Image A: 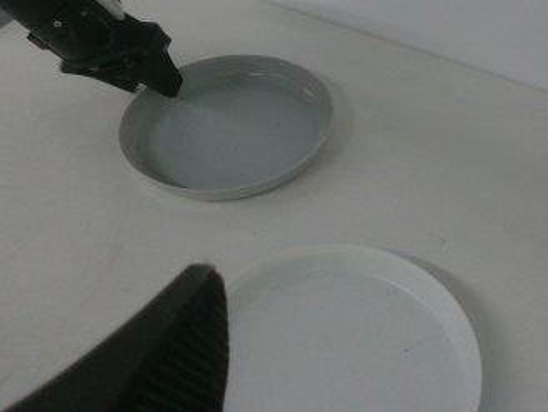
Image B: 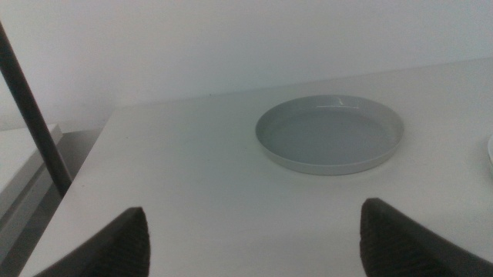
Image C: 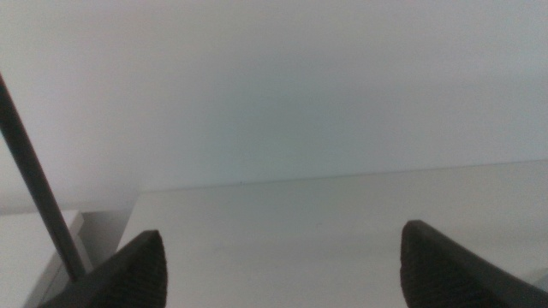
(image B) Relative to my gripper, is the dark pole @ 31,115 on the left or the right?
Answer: left
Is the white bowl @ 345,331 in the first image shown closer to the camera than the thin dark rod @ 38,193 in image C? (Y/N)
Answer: N.
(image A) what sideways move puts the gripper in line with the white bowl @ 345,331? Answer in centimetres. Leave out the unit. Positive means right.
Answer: -1.8
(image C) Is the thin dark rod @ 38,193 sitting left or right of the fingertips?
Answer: left
